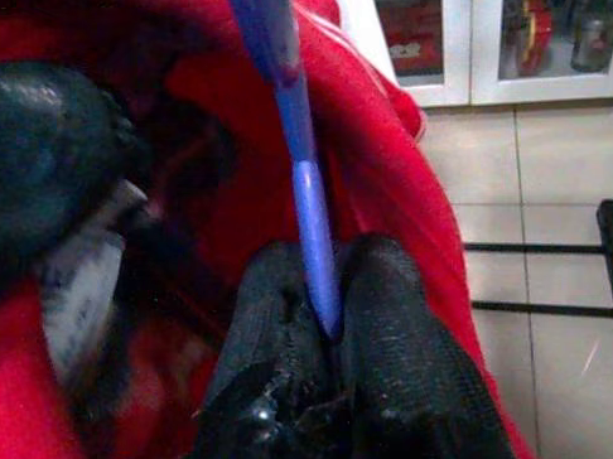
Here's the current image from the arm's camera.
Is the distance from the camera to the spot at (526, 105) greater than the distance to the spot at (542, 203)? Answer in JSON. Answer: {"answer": true}
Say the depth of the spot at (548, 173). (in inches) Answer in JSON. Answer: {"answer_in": 40.9}
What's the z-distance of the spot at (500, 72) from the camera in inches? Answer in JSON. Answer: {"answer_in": 43.5}
